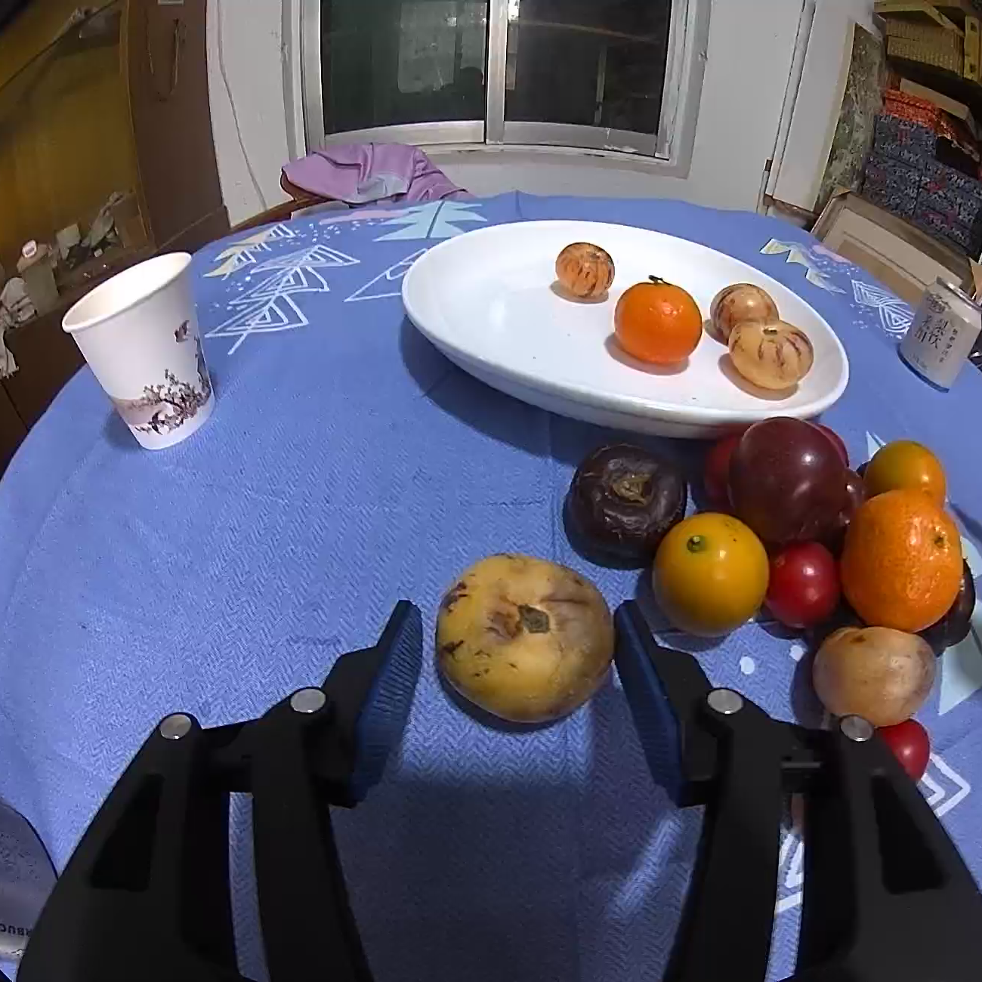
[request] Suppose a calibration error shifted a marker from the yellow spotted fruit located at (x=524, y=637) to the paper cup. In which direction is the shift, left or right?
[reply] left
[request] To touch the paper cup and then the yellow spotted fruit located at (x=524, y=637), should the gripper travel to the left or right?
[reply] right
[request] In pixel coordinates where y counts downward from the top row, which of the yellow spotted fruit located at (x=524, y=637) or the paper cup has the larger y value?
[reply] the yellow spotted fruit
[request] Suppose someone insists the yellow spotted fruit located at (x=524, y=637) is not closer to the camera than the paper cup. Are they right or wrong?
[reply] wrong
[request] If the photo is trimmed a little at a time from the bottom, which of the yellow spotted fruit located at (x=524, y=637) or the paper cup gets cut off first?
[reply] the yellow spotted fruit
